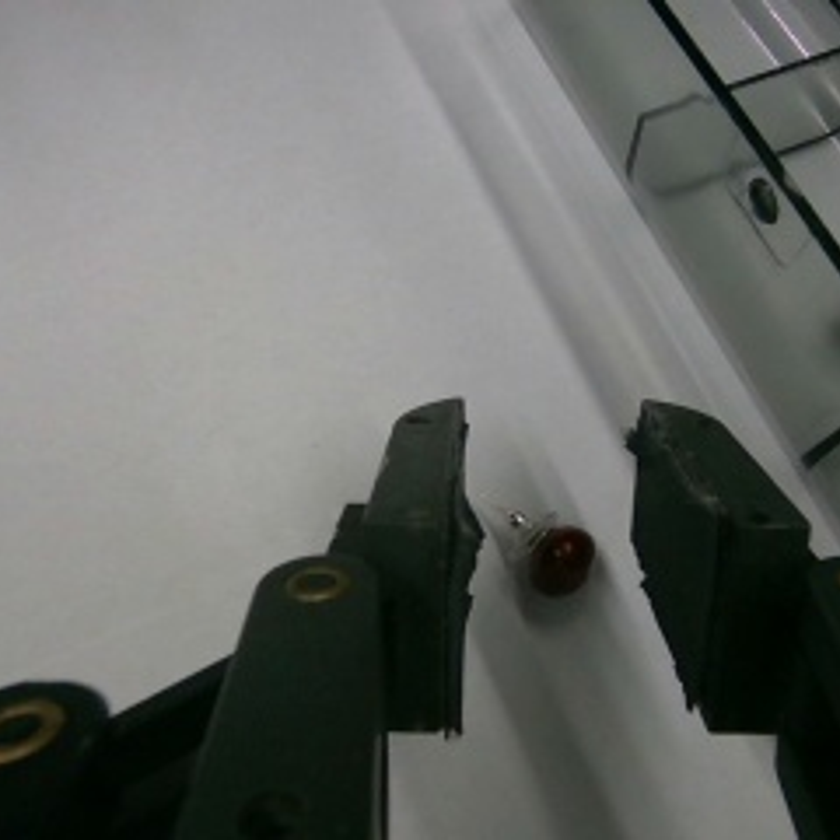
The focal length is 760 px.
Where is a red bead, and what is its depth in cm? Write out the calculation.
Pixel: (565, 551)
Opposite edges: (561, 526), (561, 593)
Size in pixels = 593 − 526 = 67 px
Real size ≈ 1.0 cm
Depth = focal length × real size / size in pixels = 760 × 1.0 / 67 = 11.3 cm
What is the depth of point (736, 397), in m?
0.13
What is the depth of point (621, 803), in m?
0.11
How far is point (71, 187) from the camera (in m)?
0.15
